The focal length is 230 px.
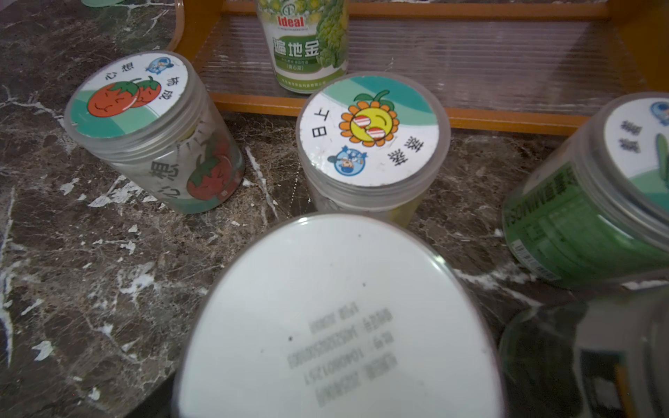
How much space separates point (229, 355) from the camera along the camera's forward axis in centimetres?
6.2

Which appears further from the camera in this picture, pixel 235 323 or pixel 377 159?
pixel 377 159

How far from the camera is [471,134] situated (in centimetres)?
23.3

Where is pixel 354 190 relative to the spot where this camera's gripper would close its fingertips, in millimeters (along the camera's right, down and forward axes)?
(11, -60, 21)

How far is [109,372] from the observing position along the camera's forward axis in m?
0.163

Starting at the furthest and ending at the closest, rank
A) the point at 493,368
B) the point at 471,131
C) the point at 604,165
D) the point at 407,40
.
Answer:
the point at 407,40, the point at 471,131, the point at 604,165, the point at 493,368

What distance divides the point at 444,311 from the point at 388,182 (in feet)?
0.205

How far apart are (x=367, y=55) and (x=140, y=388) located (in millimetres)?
364

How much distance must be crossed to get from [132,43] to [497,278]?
1.734 feet

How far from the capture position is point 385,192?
0.118m

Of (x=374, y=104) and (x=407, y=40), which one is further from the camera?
(x=407, y=40)

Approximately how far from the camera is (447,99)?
0.828 feet

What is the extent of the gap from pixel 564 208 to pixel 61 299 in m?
0.360

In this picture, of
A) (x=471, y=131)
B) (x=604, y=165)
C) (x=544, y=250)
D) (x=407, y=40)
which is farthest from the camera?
(x=407, y=40)

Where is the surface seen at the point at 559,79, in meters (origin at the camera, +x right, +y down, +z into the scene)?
(0.248, -0.132, 0.254)

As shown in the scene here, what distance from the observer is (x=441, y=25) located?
0.304 m

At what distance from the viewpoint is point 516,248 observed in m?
0.175

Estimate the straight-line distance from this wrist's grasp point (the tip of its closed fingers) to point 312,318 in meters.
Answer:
0.034

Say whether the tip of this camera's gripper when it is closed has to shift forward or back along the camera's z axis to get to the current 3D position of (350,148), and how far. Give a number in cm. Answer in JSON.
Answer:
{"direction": "forward", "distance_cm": 2.9}

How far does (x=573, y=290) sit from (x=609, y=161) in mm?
104

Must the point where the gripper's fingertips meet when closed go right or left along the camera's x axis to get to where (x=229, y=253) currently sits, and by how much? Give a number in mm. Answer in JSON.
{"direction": "left", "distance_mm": 86}

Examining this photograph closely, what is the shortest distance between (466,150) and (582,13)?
23.0 centimetres

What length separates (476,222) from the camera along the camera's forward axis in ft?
0.637

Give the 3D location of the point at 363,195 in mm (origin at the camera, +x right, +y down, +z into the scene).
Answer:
(16, -7, 118)

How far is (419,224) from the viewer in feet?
0.644

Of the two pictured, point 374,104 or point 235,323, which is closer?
point 235,323

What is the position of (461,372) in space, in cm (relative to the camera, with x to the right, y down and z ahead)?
(3.3, 3.9, 6.0)
